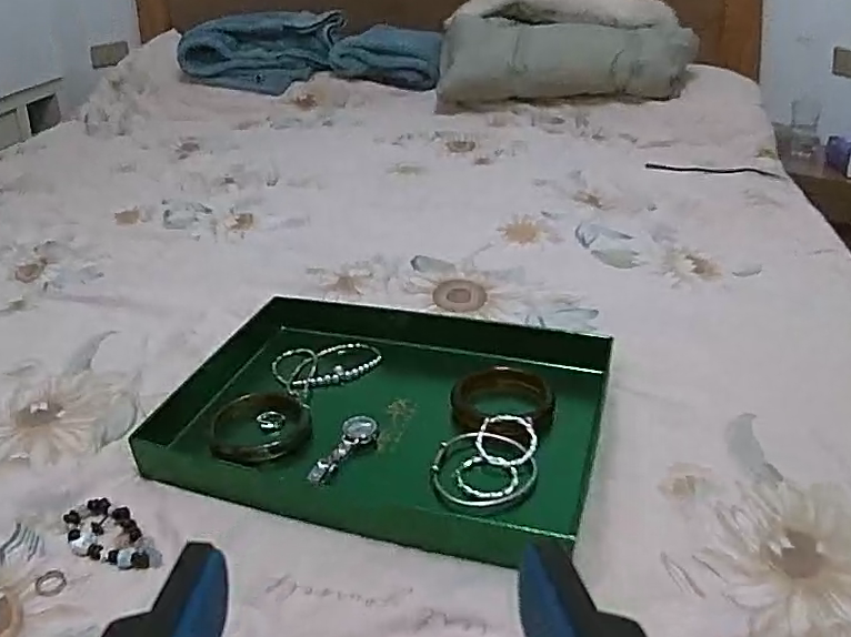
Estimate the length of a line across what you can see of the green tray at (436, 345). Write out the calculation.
Actual size ≈ 30.7 cm
Opposite edges: (181, 387), (592, 458)
Size in pixels = √((592 − 181)² + (458 − 387)²) = 417 px
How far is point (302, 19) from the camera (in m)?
1.533
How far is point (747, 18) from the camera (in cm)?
141.2
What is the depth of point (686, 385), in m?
0.500
